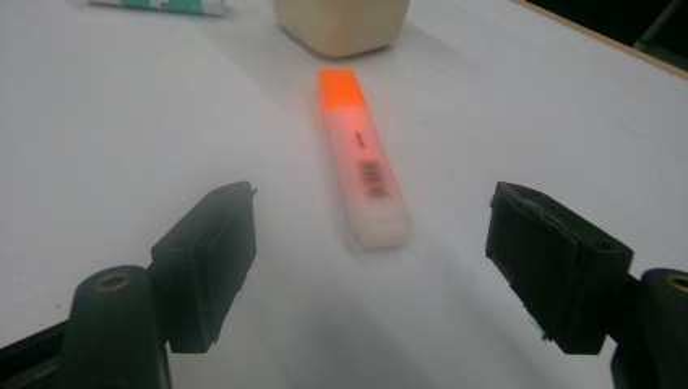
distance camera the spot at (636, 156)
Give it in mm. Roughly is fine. 229 mm
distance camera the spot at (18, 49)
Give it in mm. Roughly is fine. 206 mm
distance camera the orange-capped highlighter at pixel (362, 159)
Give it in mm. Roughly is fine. 163 mm
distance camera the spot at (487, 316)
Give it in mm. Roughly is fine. 137 mm
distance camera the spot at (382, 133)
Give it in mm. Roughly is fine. 204 mm
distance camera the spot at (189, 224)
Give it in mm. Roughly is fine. 74 mm
